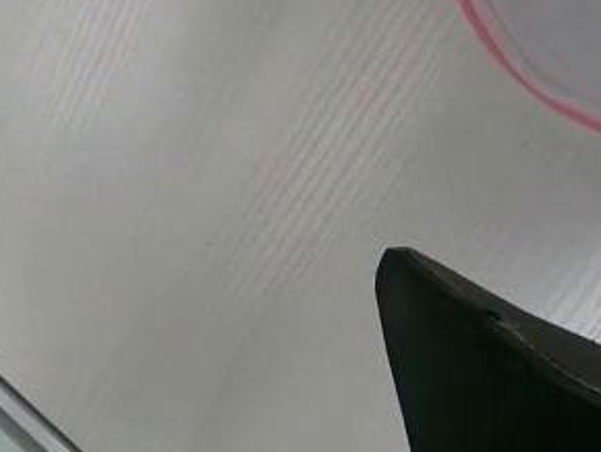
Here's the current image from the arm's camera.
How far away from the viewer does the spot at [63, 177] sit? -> Around 370 mm.
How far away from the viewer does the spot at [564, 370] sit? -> Around 100 mm.
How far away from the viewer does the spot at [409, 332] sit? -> Around 142 mm.
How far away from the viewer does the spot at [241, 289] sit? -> Around 351 mm.
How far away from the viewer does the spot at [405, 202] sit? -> Around 321 mm.
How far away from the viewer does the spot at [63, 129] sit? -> Around 365 mm.
